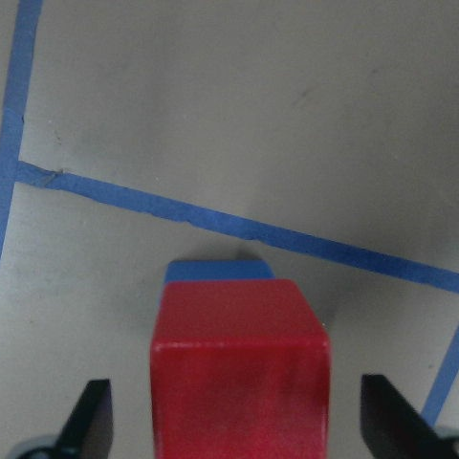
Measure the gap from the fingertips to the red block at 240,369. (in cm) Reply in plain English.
Measured from the fingertips, the red block at 240,369 is 4.3 centimetres away.

